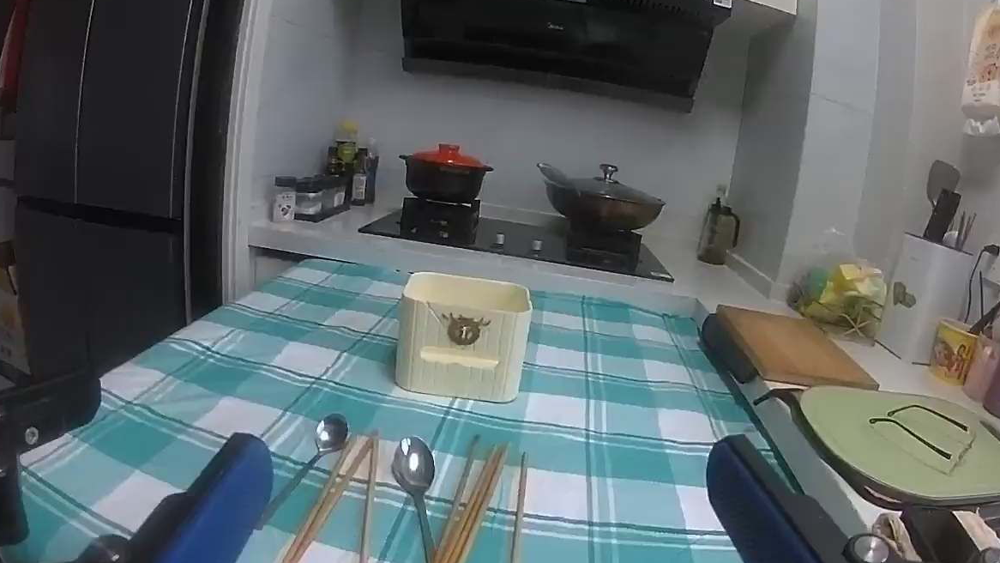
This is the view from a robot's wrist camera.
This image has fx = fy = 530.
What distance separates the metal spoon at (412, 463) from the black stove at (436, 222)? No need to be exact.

0.9 m.

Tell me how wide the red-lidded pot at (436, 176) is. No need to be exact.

0.2 m.

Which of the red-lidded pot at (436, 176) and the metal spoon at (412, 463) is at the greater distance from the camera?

The red-lidded pot.

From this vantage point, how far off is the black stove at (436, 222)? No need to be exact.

1.3 m.

